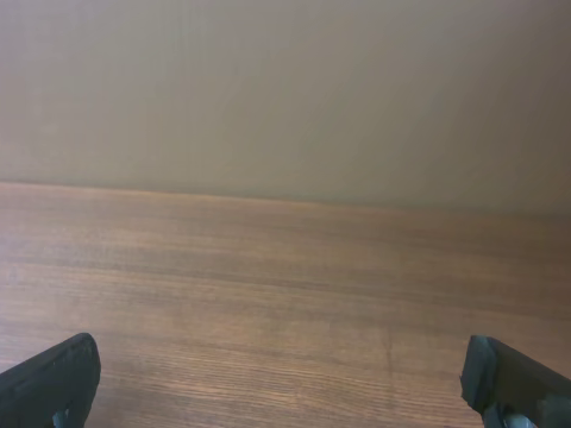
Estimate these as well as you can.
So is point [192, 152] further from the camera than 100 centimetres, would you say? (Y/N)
N
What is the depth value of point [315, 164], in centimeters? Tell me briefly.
Its depth is about 61.6 centimetres.
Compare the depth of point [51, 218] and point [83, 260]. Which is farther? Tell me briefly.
Point [51, 218] is further away.
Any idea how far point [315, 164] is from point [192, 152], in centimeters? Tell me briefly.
roughly 20.2 centimetres
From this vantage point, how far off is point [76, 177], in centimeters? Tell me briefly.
Point [76, 177] sits about 67.3 centimetres away.
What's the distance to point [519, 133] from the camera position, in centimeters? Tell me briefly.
Somewhere near 55.9 centimetres.
